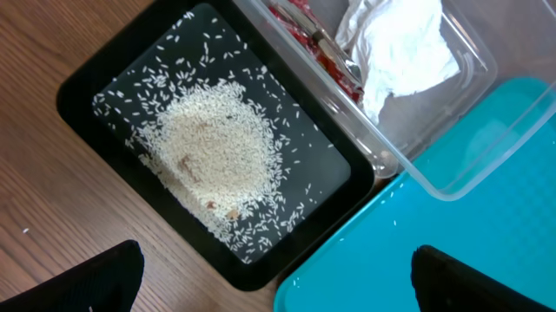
What's the sideways correction so the jaws line up with the black tray at x=248, y=276, in millimeters? No need to be exact. Digits only. Positive means right.
-34
How far in front of the end effector tip, along its axis, is the black tray at x=248, y=276, in millimeters? No need to be exact. Digits only.
150
What's the vertical misalignment between the gripper heading and the black tray at x=248, y=276, seen in the wrist cam, in millimeters? No need to be exact. Digits only. Count down as positive.
184
